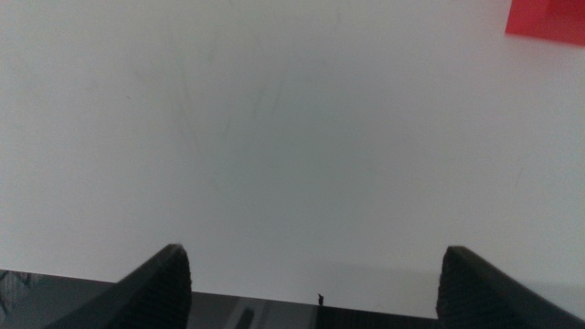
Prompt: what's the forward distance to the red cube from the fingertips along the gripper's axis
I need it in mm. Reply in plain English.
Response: Still 137mm.

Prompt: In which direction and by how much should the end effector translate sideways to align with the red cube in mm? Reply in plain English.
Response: Estimate: 132mm to the right.

